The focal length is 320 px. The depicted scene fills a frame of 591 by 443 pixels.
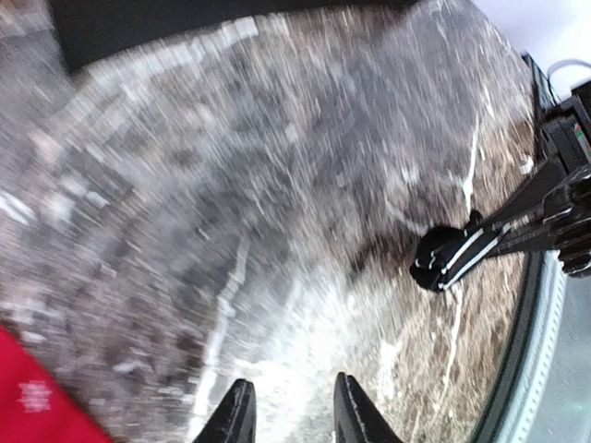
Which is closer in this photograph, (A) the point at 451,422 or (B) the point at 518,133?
(A) the point at 451,422

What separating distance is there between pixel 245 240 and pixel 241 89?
0.301 ft

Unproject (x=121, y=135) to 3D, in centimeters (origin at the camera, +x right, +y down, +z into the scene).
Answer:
(-8.8, -4.6, 14.7)

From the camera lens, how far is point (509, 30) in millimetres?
448

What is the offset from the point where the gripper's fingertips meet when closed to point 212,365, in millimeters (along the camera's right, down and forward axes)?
(-39, 18, 51)

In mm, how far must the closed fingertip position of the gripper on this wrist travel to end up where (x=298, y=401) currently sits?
77

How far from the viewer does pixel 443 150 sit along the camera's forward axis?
24.1 cm

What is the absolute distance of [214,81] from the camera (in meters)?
0.17

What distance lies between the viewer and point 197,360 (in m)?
0.14

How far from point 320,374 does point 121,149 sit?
0.527 feet

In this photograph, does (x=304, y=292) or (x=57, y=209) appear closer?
(x=57, y=209)

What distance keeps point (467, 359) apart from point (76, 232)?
276mm

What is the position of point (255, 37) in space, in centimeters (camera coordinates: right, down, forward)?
(-2.3, -12.8, 19.3)

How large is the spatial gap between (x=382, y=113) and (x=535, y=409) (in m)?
0.35

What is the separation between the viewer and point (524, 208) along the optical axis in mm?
144

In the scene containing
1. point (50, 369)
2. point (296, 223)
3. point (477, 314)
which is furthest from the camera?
point (477, 314)

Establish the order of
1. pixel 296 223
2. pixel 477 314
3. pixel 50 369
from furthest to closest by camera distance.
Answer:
pixel 477 314 > pixel 296 223 > pixel 50 369

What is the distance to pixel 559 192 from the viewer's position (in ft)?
0.41

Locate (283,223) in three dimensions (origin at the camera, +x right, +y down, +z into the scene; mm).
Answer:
(-2, 1, 172)

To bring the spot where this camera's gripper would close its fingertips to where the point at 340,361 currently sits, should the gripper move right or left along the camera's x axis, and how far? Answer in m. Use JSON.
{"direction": "right", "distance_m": 0.028}

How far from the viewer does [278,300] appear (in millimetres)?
161

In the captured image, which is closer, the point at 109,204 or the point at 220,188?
the point at 109,204

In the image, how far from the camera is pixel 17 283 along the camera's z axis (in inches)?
4.42

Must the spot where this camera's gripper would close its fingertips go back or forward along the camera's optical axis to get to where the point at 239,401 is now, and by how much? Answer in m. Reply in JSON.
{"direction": "back", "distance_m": 0.018}

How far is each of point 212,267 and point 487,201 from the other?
0.25 metres

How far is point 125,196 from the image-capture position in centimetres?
14.3

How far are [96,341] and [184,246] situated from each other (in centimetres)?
6.4
